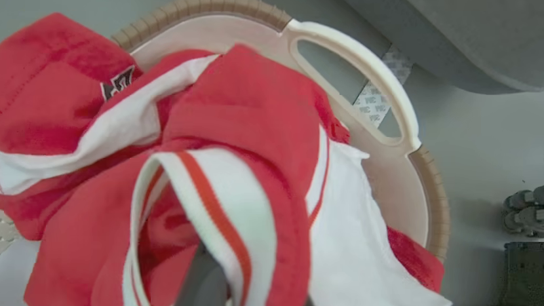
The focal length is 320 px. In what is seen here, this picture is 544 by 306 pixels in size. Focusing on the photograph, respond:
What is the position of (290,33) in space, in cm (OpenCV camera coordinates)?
(1.1, -6.9, 19.2)

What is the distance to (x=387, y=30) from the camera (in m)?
0.34

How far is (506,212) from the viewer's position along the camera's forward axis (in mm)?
440

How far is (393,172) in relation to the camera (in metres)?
0.22

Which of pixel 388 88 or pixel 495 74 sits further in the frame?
pixel 495 74

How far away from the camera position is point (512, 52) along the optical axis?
288 millimetres

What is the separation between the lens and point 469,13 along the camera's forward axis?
0.916ft

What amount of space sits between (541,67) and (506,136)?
22.2 cm

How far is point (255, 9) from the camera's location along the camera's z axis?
0.618ft

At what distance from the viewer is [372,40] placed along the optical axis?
406 millimetres

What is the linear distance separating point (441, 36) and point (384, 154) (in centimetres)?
16.0

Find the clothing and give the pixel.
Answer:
[215, 189]

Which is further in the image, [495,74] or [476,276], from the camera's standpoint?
[476,276]

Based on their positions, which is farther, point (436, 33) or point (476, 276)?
point (476, 276)

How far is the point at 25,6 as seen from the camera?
12.21 inches

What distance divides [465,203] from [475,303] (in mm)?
125

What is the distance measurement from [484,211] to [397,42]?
259 mm

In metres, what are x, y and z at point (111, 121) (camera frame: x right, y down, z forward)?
(-0.078, -0.016, 0.149)
